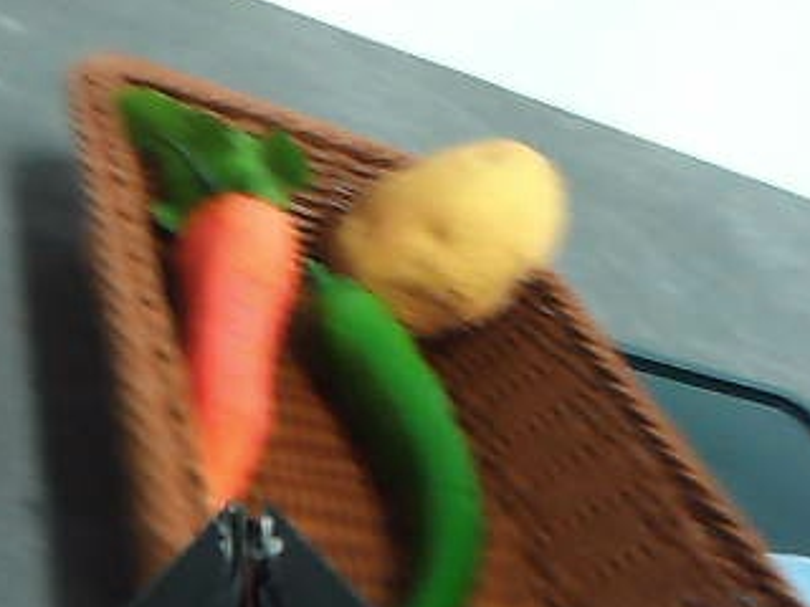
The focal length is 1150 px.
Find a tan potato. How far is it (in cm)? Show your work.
Position in the image: (451, 231)
Opposite edges: (402, 164), (514, 295)
Size in the image = sqrt((514 - 402)^2 + (295 - 164)^2) = 172 px
True size ≈ 6.4 cm
Distance = focal length * true size / size in the image = 1150 * 6.4 / 172 = 42.8 cm
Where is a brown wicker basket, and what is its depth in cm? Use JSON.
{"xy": [611, 570], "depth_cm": 34.9}
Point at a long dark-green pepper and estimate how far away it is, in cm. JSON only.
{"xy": [406, 441], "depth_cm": 35.0}
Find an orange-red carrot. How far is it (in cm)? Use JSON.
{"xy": [236, 327], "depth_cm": 34.8}
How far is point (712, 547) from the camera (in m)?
0.336
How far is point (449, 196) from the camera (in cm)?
40.8
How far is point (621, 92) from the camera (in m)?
0.938
